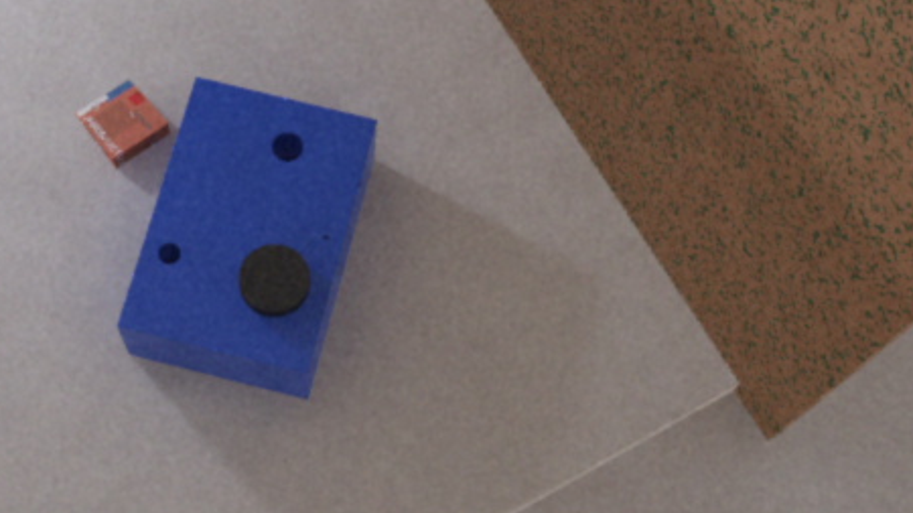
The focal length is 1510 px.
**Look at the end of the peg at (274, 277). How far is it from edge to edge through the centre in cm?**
Approx. 5.2 cm

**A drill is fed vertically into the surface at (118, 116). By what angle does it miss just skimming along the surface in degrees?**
Approx. 72 deg

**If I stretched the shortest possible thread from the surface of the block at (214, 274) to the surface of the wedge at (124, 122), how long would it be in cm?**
Approx. 2.2 cm

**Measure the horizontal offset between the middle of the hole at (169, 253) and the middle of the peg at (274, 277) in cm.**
Approx. 8.1 cm

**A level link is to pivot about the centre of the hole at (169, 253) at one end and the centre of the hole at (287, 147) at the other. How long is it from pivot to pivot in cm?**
Approx. 12.1 cm

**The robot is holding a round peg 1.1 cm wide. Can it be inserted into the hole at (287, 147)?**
Yes

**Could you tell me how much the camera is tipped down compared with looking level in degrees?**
Approx. 69 deg

